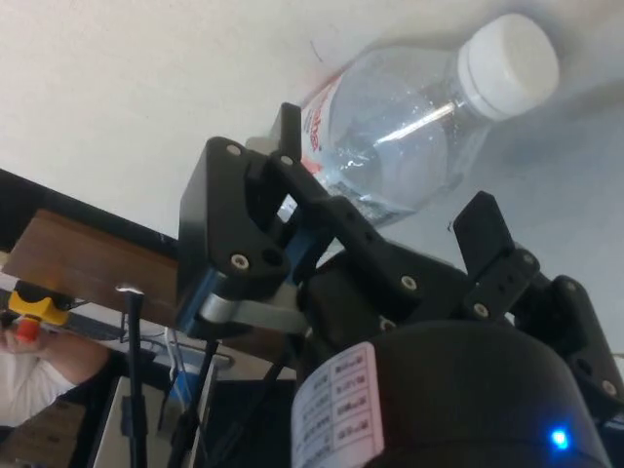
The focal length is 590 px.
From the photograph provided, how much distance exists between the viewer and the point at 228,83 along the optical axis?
29.9 centimetres

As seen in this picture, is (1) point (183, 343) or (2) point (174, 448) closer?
(2) point (174, 448)

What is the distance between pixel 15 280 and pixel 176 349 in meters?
0.348

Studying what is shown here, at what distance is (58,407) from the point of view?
10.069ft

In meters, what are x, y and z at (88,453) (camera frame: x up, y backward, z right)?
(-1.096, -3.127, -1.177)

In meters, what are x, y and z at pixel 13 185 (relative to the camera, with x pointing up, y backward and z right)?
(0.062, -0.630, -0.316)

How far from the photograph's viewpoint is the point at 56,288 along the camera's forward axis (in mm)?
994

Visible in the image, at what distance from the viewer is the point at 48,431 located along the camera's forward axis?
302.3 centimetres

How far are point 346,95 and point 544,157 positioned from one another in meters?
0.118

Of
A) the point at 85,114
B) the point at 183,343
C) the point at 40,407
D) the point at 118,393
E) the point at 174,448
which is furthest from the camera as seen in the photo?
the point at 40,407

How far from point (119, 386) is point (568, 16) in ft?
3.661

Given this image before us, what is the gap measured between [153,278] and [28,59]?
1.662 ft

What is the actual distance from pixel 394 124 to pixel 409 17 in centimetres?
4.5

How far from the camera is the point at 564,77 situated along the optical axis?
24.6 cm

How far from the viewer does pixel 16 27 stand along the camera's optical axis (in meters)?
0.294

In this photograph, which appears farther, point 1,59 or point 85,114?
point 85,114

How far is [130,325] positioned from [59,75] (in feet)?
2.039

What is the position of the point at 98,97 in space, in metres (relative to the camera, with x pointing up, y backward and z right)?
(0.083, -0.337, -0.121)

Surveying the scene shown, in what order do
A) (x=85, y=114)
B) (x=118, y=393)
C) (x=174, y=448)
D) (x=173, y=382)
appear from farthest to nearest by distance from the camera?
(x=173, y=382) > (x=118, y=393) > (x=174, y=448) > (x=85, y=114)

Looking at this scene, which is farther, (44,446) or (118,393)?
(44,446)

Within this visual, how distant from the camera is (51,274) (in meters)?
0.902

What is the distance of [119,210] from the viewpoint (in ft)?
1.614

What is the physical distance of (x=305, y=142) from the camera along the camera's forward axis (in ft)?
0.842
